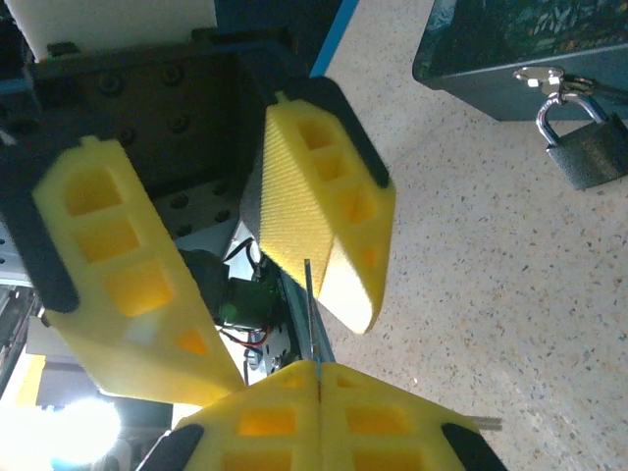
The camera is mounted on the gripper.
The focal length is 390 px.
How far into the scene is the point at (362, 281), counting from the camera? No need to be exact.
Somewhere near 9 cm.
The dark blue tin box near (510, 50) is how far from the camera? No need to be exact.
About 17 cm from the camera.
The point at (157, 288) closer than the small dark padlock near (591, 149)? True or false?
True
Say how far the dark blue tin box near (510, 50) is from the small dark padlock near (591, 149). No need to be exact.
About 6 cm, straight-line.
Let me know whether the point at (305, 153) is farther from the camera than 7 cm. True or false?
True
